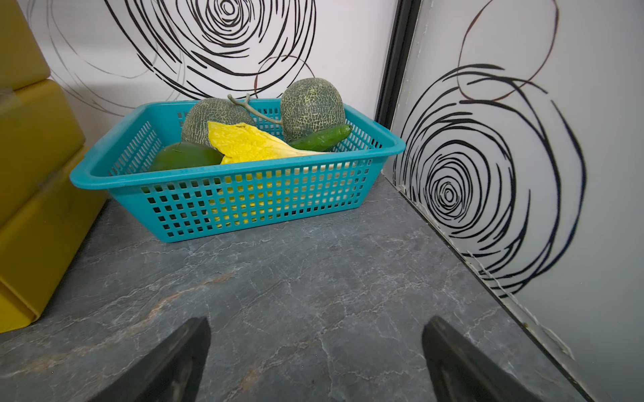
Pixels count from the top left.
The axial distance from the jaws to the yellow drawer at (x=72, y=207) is 0.16m.
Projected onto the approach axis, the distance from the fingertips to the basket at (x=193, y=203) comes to 0.15m.
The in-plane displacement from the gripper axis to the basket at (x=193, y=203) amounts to 0.13m left and 0.02m down.
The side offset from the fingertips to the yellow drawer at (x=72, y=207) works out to 0.28m left.
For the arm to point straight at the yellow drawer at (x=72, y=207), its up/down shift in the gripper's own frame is 0.03m down.
